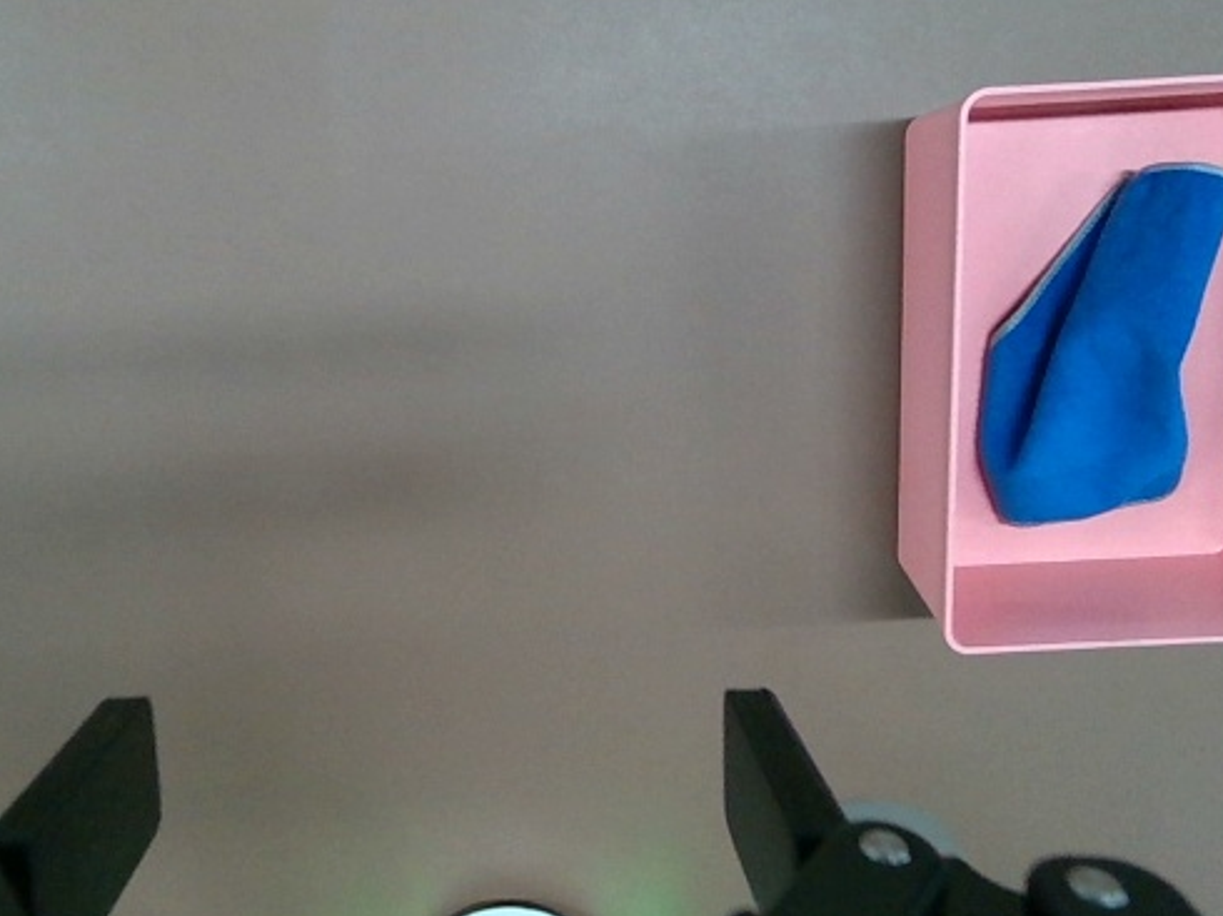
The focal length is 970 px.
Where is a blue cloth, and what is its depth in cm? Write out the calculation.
Pixel: (1081, 413)
Edges: (1065, 520), (1129, 179)
Span in pixels = √((1129 − 1065)² + (520 − 179)²) = 347 px
True span ≈ 21.9 cm
Distance = focal length × true span / span in pixels = 970 × 21.9 / 347 = 61.2 cm
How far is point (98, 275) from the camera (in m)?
0.63
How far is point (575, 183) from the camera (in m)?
0.61
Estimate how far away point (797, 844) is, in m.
0.11
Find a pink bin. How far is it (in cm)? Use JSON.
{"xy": [1009, 165], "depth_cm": 60.5}
